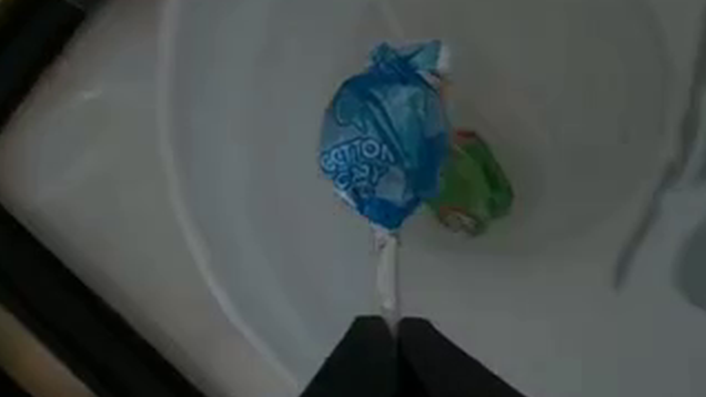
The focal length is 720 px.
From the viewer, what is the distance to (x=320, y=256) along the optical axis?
0.26m

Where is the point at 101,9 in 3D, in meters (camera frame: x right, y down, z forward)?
(-0.092, -0.068, 0.262)

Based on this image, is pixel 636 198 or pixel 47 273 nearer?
pixel 636 198

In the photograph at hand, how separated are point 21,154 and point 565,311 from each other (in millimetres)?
212

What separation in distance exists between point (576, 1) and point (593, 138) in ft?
0.15

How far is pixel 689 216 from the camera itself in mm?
242

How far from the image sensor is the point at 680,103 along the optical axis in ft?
0.78

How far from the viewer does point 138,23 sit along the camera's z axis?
0.26m

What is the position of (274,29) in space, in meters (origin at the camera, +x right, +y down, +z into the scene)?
(-0.028, -0.059, 0.255)

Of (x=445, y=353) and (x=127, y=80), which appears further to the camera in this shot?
(x=127, y=80)

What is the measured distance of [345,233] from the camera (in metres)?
0.26

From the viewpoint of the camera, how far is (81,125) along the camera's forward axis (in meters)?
0.27

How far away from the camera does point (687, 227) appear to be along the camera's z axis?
243 millimetres

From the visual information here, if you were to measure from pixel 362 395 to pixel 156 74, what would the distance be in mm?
209

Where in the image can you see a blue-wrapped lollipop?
(385, 147)

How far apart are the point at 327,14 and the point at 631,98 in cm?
10.6

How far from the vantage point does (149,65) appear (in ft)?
0.86

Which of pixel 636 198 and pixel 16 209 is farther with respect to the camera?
pixel 16 209
